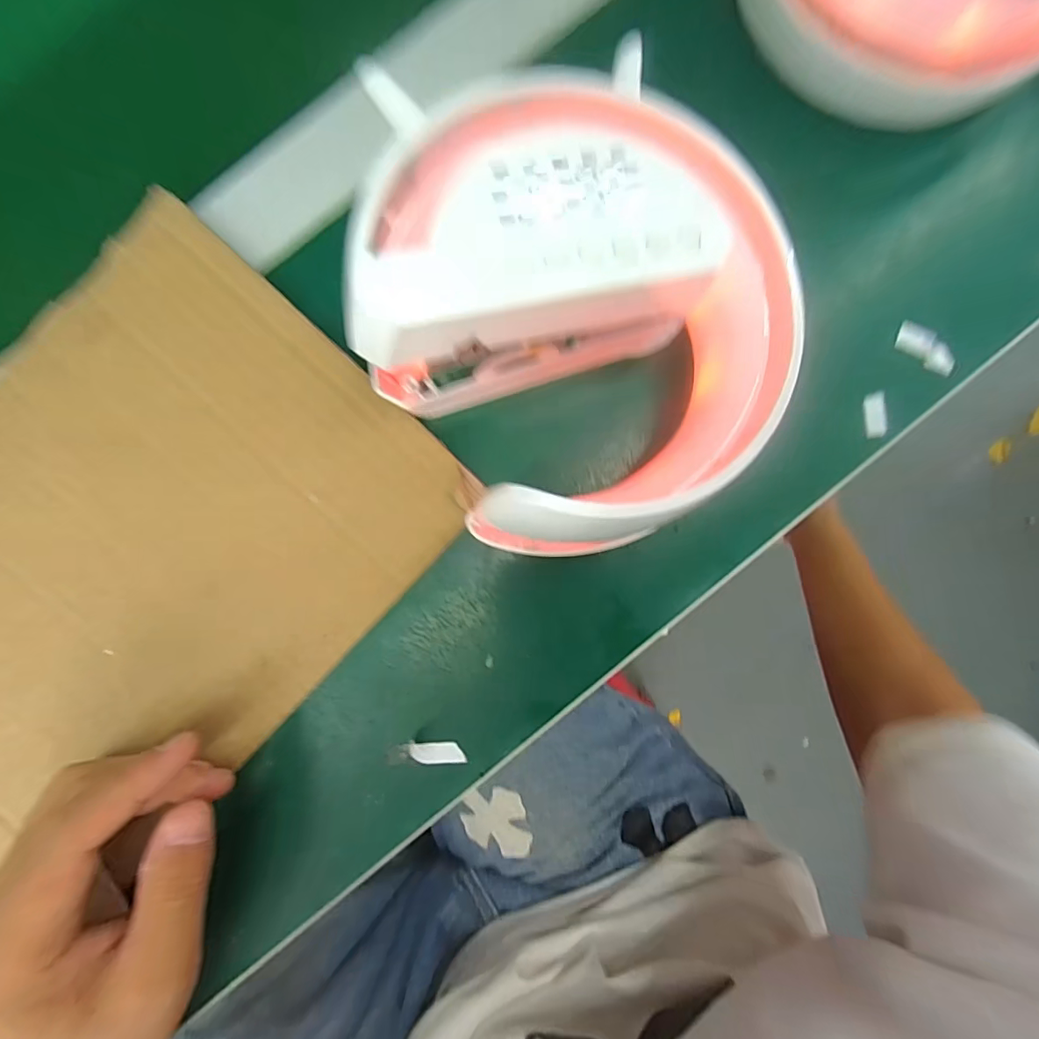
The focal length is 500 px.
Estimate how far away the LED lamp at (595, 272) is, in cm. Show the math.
Opposite edges: (628, 32), (625, 544)
True span ≈ 19.2 cm
Apparent span = √((628 - 625)² + (544 - 32)²) = 512 px
Distance from the camera = focal length × true span / apparent span = 500 × 19.2 / 512 = 18.8 cm
